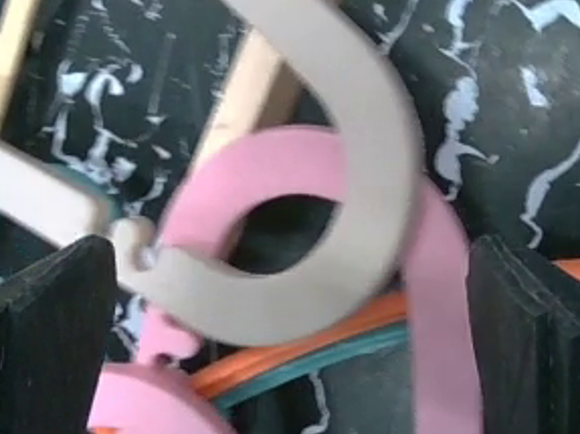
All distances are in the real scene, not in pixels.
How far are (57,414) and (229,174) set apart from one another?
83 mm

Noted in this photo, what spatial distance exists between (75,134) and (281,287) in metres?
0.117

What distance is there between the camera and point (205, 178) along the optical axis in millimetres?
193

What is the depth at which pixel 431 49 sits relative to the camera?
8.54 inches

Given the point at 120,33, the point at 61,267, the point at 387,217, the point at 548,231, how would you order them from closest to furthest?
the point at 61,267, the point at 387,217, the point at 548,231, the point at 120,33

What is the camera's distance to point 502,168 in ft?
0.698

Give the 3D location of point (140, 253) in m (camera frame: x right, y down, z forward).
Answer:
(-0.036, 0.009, 0.196)

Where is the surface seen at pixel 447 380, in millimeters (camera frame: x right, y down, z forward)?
(37, 38, 186)

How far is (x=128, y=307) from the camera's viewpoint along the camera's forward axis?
259 mm

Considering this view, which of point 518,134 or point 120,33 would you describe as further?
point 120,33

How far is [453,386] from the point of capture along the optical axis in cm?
18.6

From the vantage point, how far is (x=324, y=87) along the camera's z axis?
17.0cm

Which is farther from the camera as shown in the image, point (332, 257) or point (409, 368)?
point (409, 368)

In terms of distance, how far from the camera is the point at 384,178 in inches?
6.51

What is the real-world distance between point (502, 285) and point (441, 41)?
10.9 cm

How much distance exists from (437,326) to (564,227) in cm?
5.1

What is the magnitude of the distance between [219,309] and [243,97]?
2.36 inches

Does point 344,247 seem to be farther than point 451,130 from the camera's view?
No

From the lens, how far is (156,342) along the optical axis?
0.208m

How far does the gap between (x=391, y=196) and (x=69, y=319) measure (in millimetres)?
71

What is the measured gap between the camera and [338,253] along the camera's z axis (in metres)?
0.171

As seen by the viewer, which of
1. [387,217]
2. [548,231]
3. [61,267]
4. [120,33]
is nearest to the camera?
[61,267]

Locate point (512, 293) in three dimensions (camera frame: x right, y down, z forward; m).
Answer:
(0.034, 0.011, 0.119)
